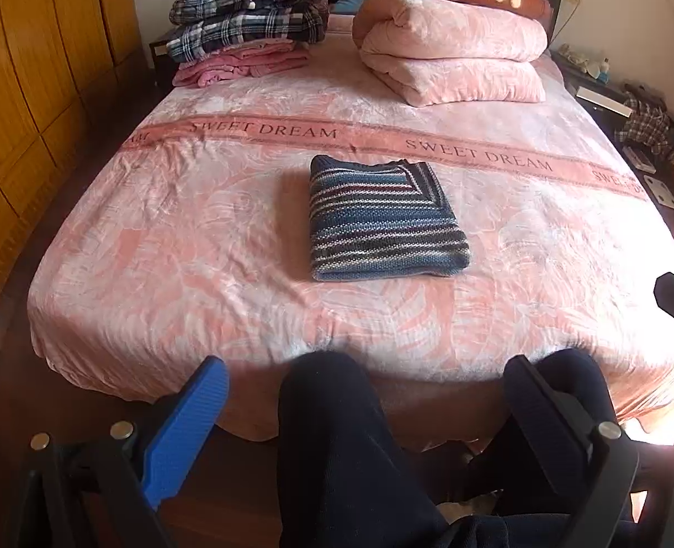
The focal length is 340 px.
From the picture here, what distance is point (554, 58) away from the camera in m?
1.441

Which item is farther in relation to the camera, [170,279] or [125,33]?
[125,33]

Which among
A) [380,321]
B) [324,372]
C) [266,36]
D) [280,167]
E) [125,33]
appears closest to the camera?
[324,372]

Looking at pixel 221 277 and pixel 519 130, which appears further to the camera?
pixel 519 130

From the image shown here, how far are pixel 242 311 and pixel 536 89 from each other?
1.280 meters

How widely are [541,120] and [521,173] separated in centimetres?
39.5

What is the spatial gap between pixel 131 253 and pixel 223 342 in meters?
0.316

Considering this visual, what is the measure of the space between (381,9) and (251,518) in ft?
4.921

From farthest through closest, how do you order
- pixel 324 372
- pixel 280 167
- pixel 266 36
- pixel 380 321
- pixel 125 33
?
pixel 125 33 → pixel 266 36 → pixel 280 167 → pixel 380 321 → pixel 324 372

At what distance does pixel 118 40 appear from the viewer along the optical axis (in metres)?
1.494

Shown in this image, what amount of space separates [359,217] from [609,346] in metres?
0.562

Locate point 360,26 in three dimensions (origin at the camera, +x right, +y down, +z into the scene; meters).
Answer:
(0.066, -0.881, 0.983)

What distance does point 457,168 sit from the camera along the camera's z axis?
2.614 feet

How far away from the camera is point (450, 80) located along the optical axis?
895 millimetres

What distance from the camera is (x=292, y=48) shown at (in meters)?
1.056

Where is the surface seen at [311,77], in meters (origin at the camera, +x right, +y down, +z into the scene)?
(-0.101, -0.685, 1.050)

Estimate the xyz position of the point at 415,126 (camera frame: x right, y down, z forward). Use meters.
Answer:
(0.219, -0.421, 0.892)

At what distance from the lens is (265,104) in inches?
37.46

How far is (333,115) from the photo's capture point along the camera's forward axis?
36.05 inches

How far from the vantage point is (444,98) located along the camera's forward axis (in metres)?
0.941

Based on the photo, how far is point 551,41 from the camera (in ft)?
4.864

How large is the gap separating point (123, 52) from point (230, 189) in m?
1.989

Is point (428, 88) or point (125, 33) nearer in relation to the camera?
point (428, 88)
